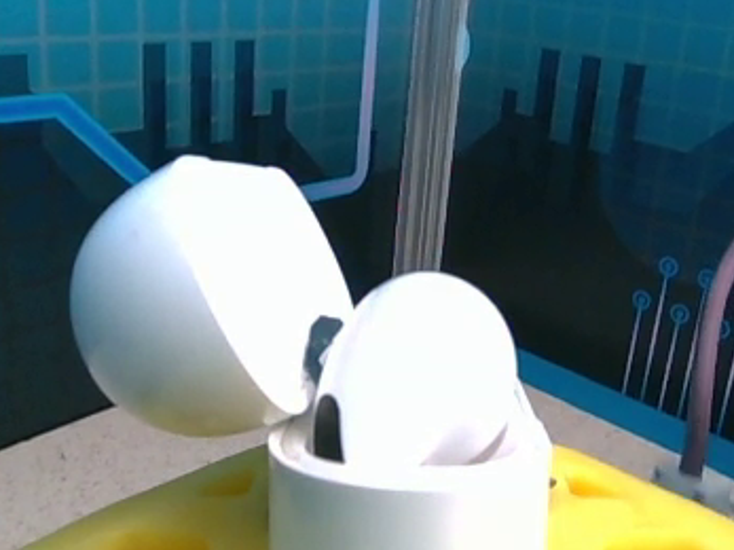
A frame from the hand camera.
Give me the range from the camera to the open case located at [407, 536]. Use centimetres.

5.3

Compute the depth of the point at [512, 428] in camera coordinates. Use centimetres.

6.4

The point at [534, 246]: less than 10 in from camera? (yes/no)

No

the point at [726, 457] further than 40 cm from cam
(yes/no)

Yes

